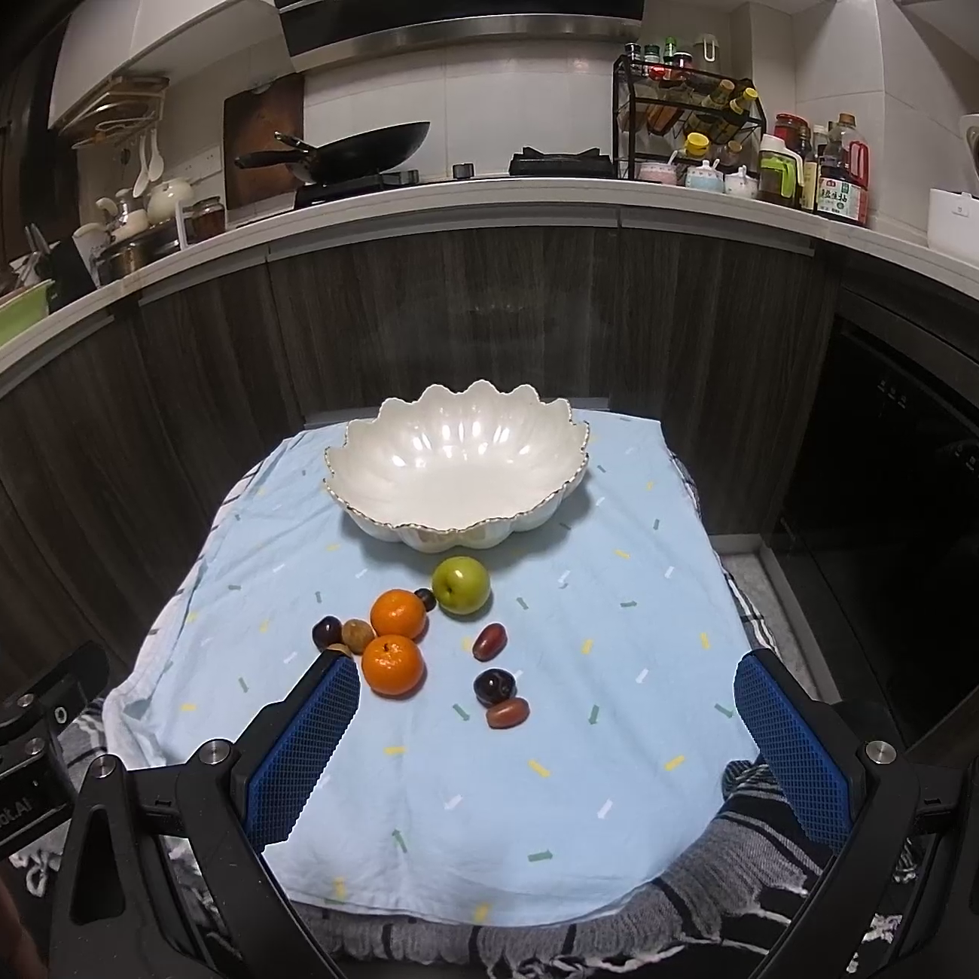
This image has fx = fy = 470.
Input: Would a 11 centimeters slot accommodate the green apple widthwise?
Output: Yep
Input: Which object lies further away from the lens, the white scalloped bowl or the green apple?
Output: The white scalloped bowl
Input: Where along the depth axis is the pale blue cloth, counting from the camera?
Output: 24.8 centimeters
